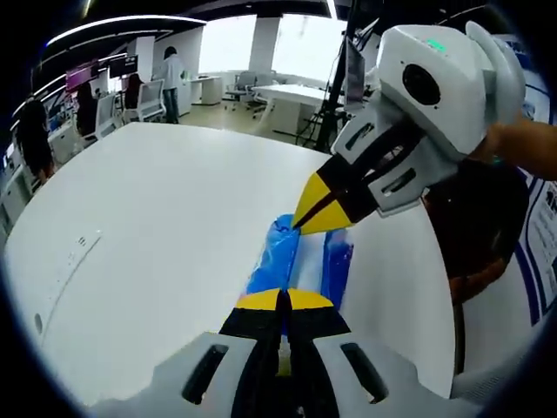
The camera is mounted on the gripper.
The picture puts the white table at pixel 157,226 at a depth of 22 cm.
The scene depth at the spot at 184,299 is 16 cm.
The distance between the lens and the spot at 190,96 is 300 cm.
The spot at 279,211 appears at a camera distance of 28 cm.
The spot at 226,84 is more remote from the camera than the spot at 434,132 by 367 cm.
